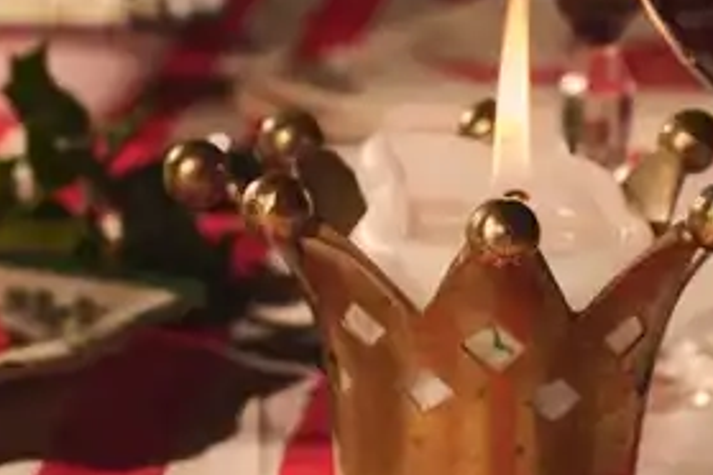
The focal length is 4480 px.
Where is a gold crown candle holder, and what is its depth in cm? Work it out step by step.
Position in the image: (484, 361)
Edges: (167, 182), (642, 417)
Size in the image = sqrt((642 - 167)**2 + (417 - 182)**2) = 530 px
Actual size ~ 10.7 cm
Depth = focal length * actual size / size in the image = 4480 * 10.7 / 530 = 90.4 cm
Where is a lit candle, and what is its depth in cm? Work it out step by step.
Position in the image: (476, 172)
Edges: (359, 177), (632, 208)
Size in the image = sqrt((632 - 359)**2 + (208 - 177)**2) = 275 px
Actual size ~ 5.7 cm
Depth = focal length * actual size / size in the image = 4480 * 5.7 / 275 = 92.9 cm
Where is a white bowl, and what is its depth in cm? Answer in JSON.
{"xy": [72, 44], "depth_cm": 131.6}
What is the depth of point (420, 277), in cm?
90.4
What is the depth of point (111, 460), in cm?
99.3
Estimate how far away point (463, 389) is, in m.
0.898
